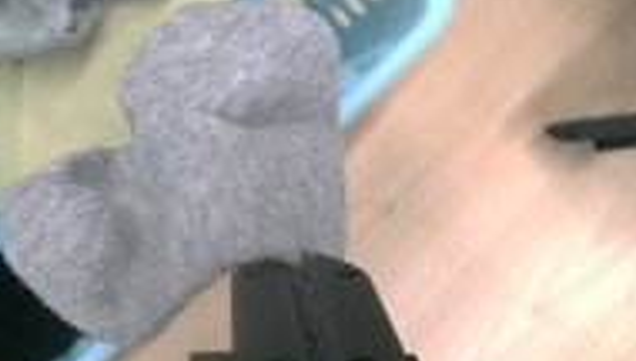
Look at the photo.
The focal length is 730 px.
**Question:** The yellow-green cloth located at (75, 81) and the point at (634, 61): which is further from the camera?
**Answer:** the point at (634, 61)

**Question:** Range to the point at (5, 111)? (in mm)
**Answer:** 267 millimetres

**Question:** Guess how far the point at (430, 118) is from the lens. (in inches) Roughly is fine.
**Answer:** 13 inches

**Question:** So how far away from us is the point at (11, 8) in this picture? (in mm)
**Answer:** 250 millimetres

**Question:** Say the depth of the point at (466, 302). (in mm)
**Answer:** 326 millimetres

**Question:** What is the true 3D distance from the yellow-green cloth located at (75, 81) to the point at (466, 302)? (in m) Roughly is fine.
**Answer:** 0.19 metres

